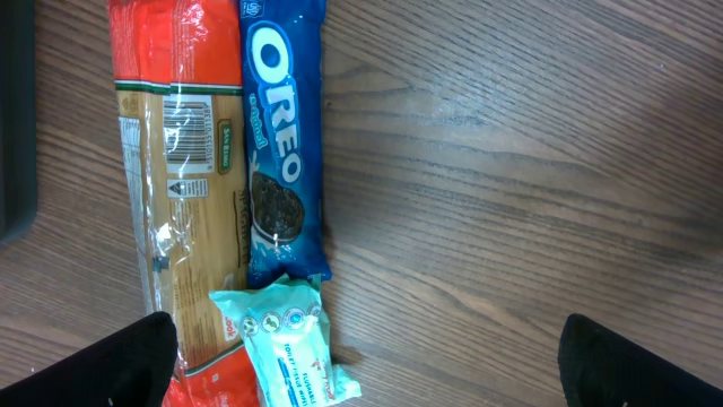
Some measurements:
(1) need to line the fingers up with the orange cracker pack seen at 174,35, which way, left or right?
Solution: left
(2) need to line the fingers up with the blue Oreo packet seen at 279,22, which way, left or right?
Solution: left
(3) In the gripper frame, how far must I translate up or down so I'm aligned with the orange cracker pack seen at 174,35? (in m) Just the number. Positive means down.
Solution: -0.068
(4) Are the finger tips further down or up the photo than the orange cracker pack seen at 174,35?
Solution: down
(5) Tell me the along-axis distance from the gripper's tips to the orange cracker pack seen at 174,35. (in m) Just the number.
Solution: 0.139
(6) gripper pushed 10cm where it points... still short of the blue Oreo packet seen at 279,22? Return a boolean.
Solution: true
